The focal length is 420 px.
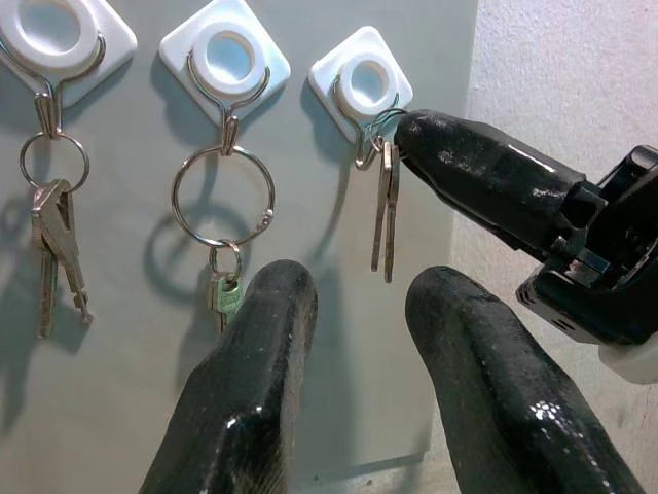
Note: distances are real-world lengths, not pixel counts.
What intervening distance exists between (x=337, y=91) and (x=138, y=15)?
3.23 inches

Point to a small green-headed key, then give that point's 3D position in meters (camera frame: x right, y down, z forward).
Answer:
(223,294), at (-0.046, 0.020, 0.177)

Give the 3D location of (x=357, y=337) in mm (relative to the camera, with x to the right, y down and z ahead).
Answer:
(13, 45, 214)

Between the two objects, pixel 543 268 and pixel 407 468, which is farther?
pixel 407 468

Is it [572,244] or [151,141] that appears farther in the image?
[151,141]

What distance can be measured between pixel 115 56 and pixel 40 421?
146 millimetres

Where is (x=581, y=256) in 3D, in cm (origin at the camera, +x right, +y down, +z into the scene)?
(7.8, 0.3, 12.8)

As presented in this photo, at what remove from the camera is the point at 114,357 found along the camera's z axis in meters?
0.173

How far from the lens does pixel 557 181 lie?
133 mm

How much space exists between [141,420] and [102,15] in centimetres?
16.2

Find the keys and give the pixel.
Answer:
[385, 211]

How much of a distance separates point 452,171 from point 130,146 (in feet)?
0.404

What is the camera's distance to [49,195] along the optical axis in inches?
5.54

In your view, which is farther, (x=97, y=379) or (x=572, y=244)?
(x=97, y=379)

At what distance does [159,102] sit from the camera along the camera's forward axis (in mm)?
163

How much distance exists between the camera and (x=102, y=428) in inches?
6.96

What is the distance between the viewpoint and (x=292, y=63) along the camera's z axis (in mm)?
179

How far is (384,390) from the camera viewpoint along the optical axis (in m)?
0.228

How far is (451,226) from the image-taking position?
226mm
